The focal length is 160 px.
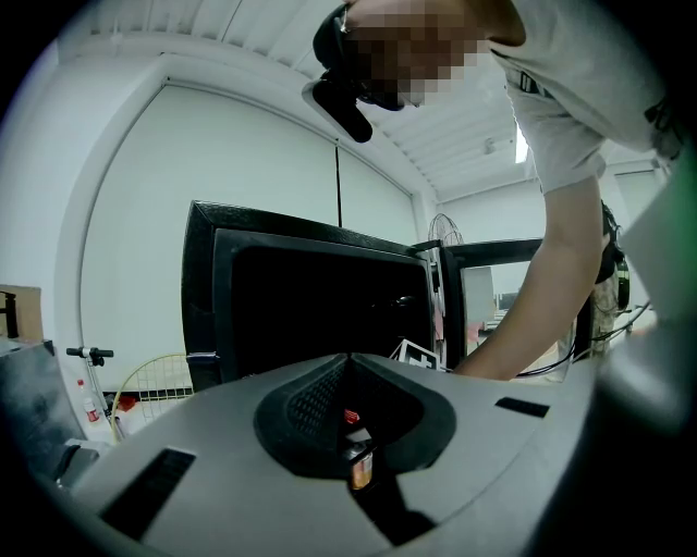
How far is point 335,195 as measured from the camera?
1396mm

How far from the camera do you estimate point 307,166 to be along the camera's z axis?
3.942ft

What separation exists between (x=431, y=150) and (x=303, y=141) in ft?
6.030

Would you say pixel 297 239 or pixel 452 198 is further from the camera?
pixel 452 198

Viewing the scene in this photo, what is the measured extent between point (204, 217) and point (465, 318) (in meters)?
0.383

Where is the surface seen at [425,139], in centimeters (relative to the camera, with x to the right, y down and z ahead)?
(99.4, -182.8, 168.2)

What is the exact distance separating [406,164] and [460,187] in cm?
143.6

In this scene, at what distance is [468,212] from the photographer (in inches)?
104.51

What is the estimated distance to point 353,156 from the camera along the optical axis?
1615 mm

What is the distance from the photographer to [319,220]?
1.259 meters

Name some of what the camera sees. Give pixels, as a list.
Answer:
- fridge (305, 305)

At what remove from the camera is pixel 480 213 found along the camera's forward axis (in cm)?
251.4

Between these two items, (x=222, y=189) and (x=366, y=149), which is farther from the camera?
(x=366, y=149)

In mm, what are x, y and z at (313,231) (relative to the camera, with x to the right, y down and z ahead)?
(-34, -43, 147)

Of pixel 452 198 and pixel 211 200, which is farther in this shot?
pixel 452 198

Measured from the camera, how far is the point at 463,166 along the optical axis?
6.919ft

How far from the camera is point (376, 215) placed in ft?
5.896

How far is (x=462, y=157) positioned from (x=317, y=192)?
7.802ft
